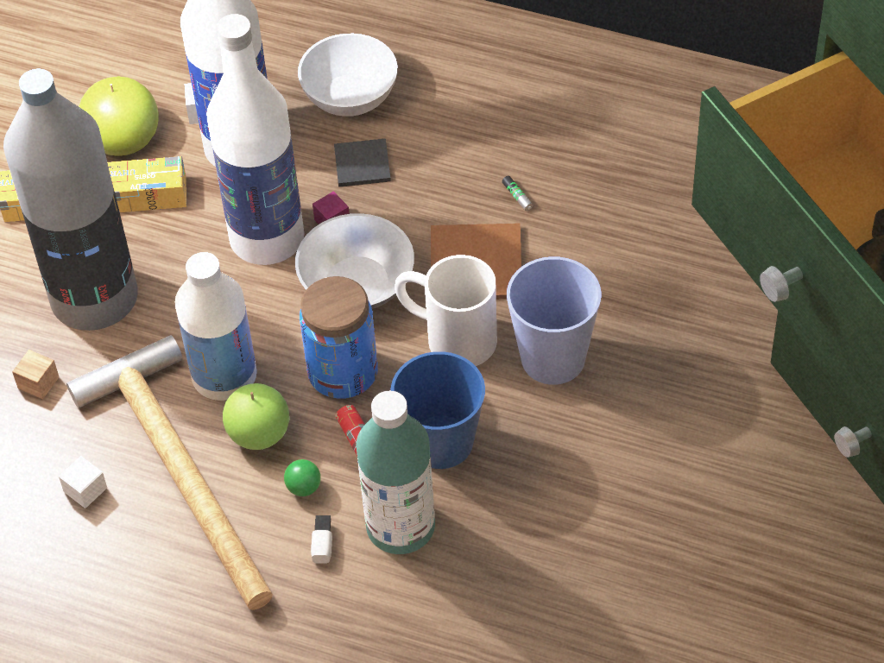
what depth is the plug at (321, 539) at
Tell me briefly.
Maybe 1.98 m.

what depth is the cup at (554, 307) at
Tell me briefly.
Maybe 2.10 m.

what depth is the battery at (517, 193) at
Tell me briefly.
Maybe 2.22 m.

